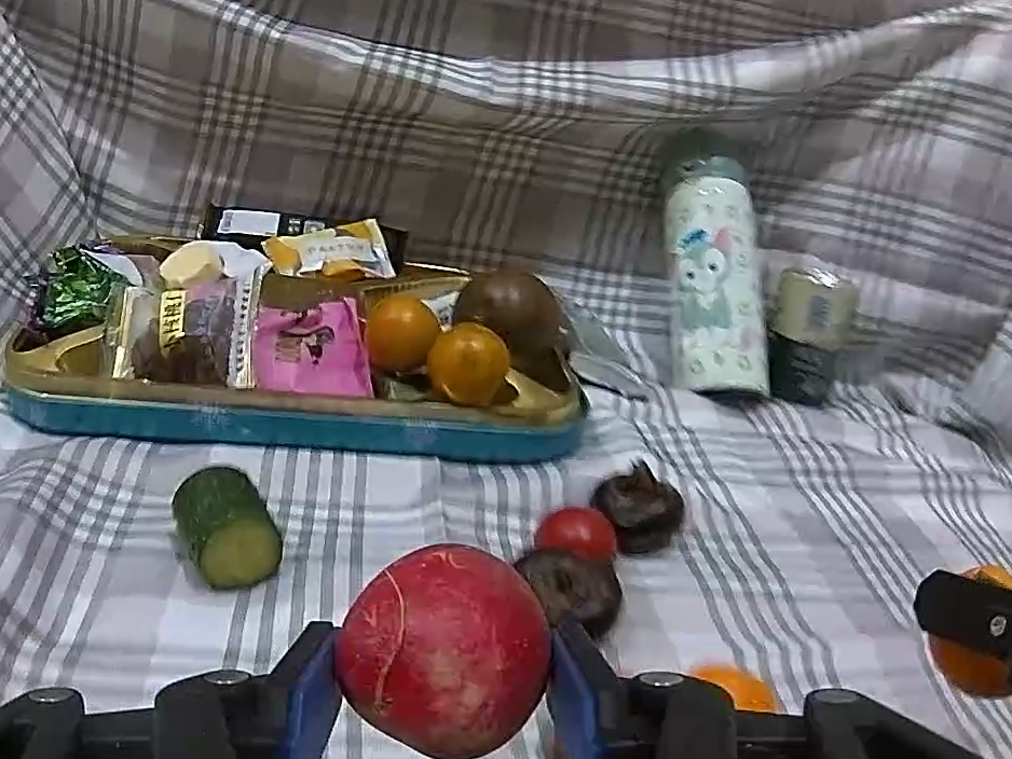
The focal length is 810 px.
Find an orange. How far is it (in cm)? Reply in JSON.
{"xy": [470, 361], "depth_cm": 37.8}
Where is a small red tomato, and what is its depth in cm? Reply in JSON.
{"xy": [584, 532], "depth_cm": 32.7}
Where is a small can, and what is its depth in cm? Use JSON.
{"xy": [818, 303], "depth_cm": 51.3}
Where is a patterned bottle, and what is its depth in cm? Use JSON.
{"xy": [715, 317], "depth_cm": 50.2}
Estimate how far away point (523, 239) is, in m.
0.583
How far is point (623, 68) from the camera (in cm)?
49.4
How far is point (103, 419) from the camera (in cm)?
36.3
